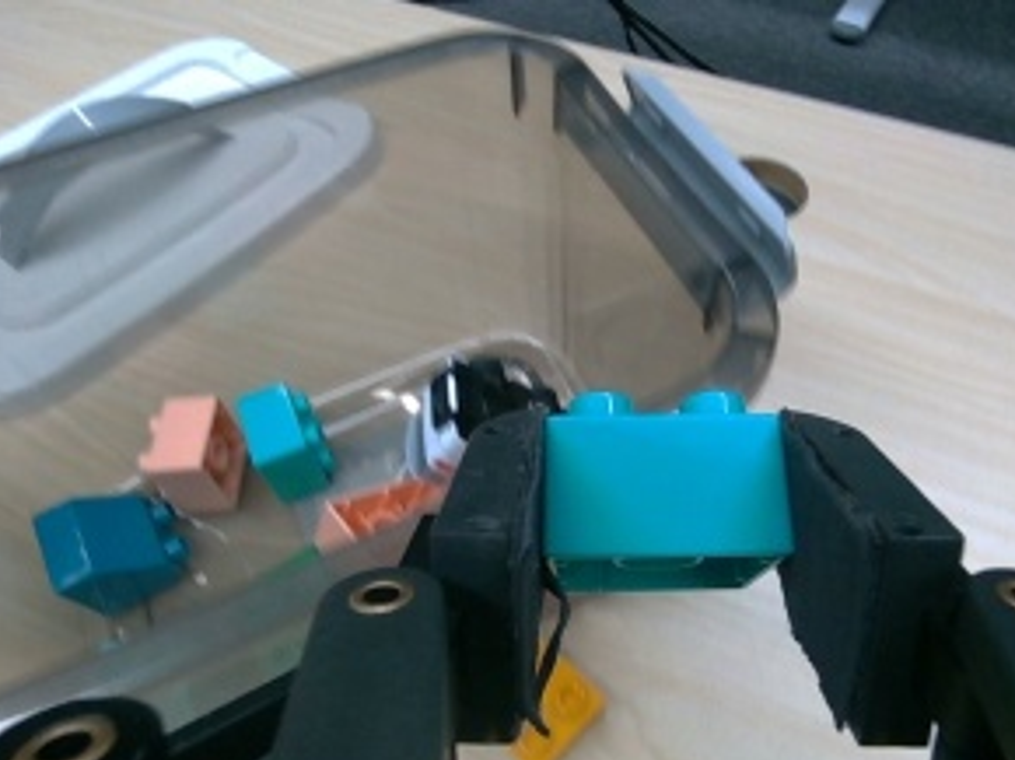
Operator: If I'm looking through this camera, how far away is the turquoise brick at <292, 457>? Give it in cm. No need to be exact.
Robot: 27 cm
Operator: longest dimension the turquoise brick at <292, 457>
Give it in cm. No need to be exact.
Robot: 4 cm
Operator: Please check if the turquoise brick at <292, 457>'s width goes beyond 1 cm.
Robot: yes
